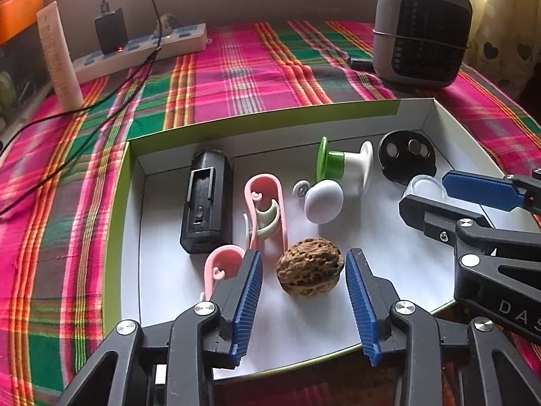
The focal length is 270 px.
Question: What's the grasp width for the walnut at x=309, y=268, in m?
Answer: 0.030

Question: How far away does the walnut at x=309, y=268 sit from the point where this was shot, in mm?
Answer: 112

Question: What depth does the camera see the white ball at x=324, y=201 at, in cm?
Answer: 14.5

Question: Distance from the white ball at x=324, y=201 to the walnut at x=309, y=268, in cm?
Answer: 4.4

